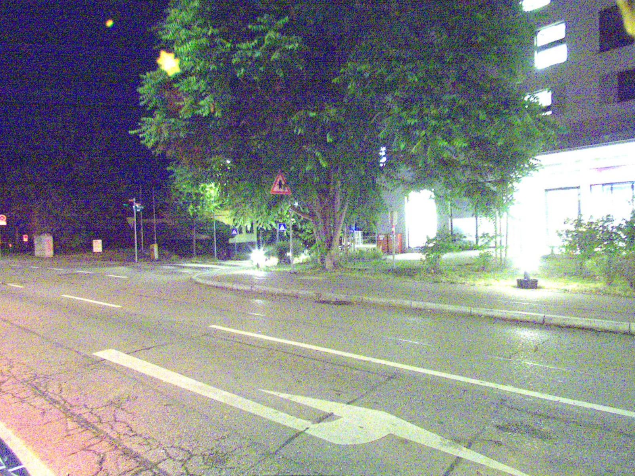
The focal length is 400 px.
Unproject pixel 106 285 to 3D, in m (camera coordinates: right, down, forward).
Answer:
(-6.59, 1.44, 12.07)

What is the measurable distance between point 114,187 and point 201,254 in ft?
34.4

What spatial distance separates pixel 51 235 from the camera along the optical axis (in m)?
28.2

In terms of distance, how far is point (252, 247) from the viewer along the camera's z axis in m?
48.2

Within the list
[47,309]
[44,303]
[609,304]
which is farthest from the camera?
[44,303]

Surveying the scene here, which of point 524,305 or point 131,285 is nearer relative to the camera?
point 524,305

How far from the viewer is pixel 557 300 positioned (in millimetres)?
7417

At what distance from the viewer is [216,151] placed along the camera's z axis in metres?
11.9

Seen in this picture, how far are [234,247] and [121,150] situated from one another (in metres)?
16.1

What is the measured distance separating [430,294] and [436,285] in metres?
1.02

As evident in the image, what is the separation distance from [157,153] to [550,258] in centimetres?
1378

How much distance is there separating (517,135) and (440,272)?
4309 millimetres

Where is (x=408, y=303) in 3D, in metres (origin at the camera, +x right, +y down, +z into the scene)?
(1.76, 1.23, 7.77)

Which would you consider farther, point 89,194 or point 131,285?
point 89,194

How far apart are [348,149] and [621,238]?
7429 millimetres

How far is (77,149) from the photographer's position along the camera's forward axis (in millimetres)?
30050

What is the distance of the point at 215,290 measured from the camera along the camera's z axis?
10.7m

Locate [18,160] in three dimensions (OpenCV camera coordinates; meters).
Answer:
(-29.64, -7.49, 37.86)

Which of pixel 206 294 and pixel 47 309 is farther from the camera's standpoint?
pixel 206 294

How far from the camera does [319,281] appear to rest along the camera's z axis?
35.2 ft

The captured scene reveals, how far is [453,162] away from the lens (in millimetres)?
12222

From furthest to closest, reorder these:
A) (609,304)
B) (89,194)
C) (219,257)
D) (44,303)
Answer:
(219,257) > (89,194) > (44,303) > (609,304)

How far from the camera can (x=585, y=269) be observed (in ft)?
35.2
